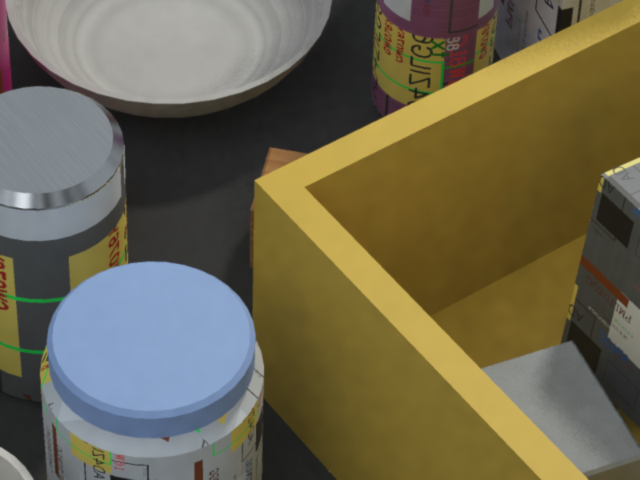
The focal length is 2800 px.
Do you think the surface at (187,14) or the jar at (152,379) is closer to the camera? Format: JSON
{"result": "jar at (152,379)"}
How far is the jar at (152,379) away from the surface at (560,271) in centimeters? Format: JSON
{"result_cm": 24.8}
Between the surface at (560,271) and the surface at (237,396), what's closest to the camera? Format: JSON
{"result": "surface at (237,396)"}
I want to know how far the surface at (17,250) is from the camera. Report lengths in centimeters. Format: JSON
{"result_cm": 106.8}
Please give distance of the surface at (187,14) from the surface at (17,250). Report lengths in centimeters. Format: JSON
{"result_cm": 25.6}
